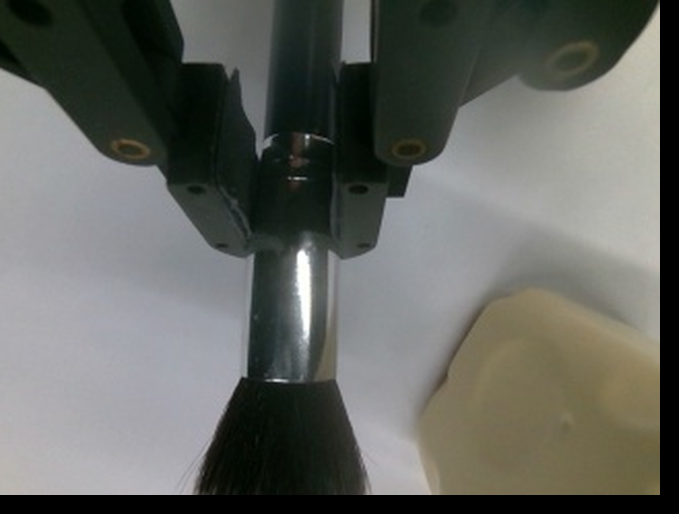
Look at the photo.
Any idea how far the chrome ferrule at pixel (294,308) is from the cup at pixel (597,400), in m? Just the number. 0.073
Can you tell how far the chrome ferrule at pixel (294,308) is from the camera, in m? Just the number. 0.078
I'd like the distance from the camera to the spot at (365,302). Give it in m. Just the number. 0.166
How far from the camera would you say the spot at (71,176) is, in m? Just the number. 0.151
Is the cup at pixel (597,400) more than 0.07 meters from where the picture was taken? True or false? True.
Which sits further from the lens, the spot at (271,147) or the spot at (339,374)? spot at (339,374)
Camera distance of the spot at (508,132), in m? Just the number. 0.154
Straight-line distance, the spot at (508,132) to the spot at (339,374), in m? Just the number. 0.108
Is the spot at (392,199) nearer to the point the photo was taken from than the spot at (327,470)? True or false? False.
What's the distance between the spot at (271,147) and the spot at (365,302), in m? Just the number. 0.093
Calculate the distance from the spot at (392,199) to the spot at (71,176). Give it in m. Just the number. 0.110
